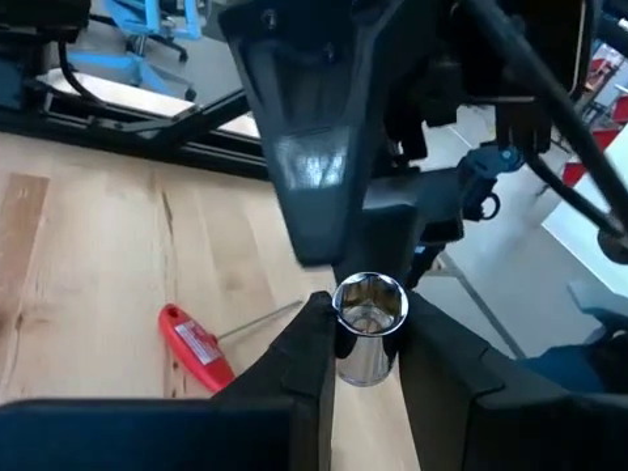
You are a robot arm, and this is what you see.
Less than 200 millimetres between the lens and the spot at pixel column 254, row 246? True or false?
false
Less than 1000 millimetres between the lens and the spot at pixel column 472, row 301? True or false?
false
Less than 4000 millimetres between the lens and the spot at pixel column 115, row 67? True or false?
true
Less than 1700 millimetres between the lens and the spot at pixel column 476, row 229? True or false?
false
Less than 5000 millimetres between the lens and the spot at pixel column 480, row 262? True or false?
true
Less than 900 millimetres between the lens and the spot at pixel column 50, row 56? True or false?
true
